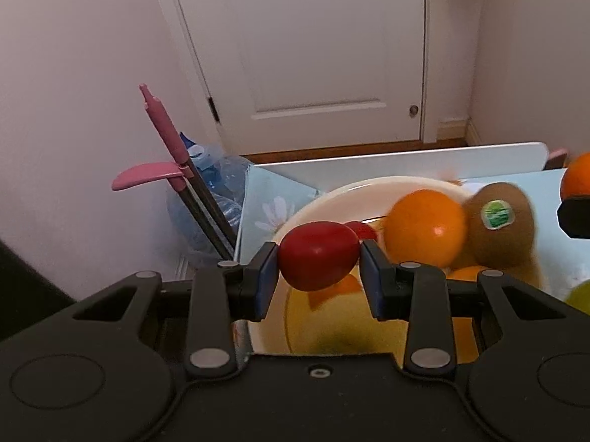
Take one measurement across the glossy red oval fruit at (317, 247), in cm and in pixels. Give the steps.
Physical size ≈ 2.7 cm
Endpoints: (315, 221), (322, 288)
Apparent size = sqrt((322 - 315)^2 + (288 - 221)^2) = 67 px
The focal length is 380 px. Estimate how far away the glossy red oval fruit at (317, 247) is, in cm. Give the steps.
Depth = focal length * physical size / apparent size = 380 * 2.7 / 67 = 15.3 cm
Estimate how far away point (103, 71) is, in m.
0.769
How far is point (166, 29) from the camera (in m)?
1.094
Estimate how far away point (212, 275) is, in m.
0.098
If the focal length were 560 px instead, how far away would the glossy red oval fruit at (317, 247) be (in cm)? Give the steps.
Depth = focal length * physical size / apparent size = 560 * 2.7 / 67 = 22.6 cm
